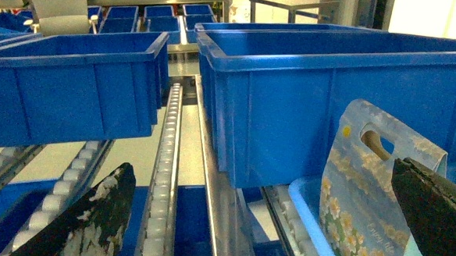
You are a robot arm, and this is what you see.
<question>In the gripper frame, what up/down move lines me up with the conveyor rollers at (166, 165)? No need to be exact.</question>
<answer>down 29 centimetres</answer>
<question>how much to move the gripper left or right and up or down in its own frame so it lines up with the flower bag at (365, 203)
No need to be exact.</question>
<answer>right 10 centimetres, then down 14 centimetres</answer>
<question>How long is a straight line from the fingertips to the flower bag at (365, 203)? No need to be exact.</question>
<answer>20 centimetres</answer>
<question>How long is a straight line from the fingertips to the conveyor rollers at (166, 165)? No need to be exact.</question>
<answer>45 centimetres</answer>
